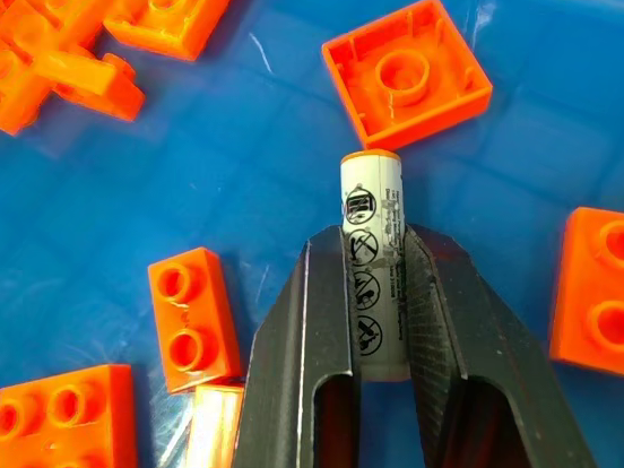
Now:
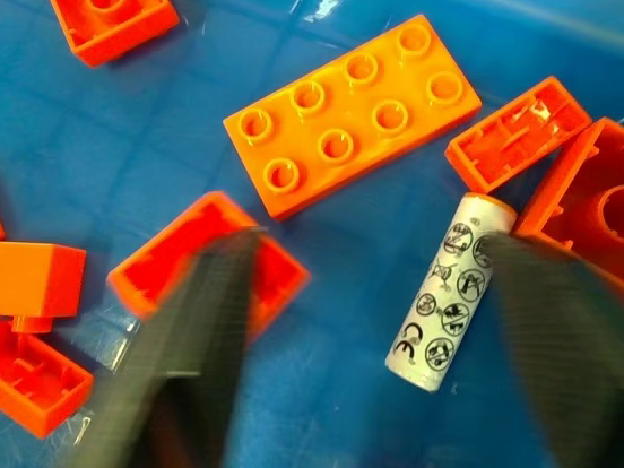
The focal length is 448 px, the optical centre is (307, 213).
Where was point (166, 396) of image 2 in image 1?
on the gripper
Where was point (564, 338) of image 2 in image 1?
on the gripper
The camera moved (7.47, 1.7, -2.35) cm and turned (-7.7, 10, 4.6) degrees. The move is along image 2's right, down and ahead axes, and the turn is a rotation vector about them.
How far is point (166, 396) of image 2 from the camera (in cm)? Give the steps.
Same point in image 1: it moves with the camera, so can't triangulate
Depth by eye ≈ 6.0 cm
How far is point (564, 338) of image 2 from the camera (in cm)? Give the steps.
Same point in image 1: it moves with the camera, so can't triangulate
Depth by eye ≈ 7.2 cm
